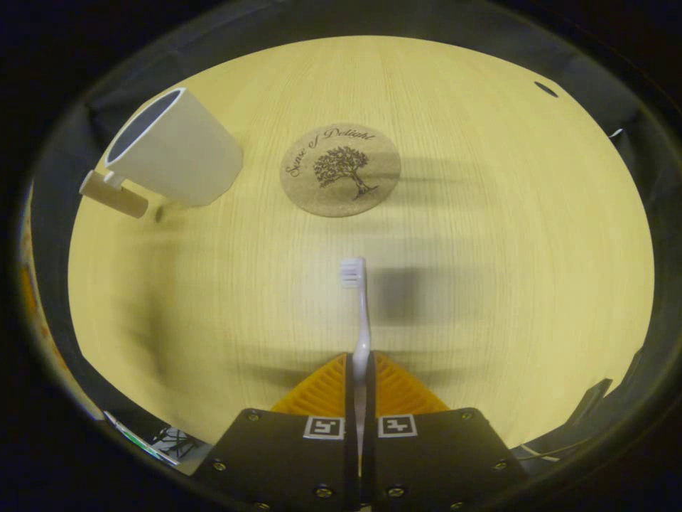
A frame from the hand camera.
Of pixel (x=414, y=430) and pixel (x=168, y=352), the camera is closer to pixel (x=414, y=430).
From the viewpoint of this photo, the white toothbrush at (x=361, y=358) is 13.6 centimeters away.
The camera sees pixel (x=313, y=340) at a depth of 14.9 centimeters.
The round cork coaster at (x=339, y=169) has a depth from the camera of 16.6 centimeters.
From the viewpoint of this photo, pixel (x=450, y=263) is 15.0 centimeters away.
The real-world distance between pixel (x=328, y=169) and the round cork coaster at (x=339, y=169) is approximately 0.9 centimeters.
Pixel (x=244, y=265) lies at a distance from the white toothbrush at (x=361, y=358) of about 11.1 centimeters.
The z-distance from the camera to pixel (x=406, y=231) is 15.7 centimeters.
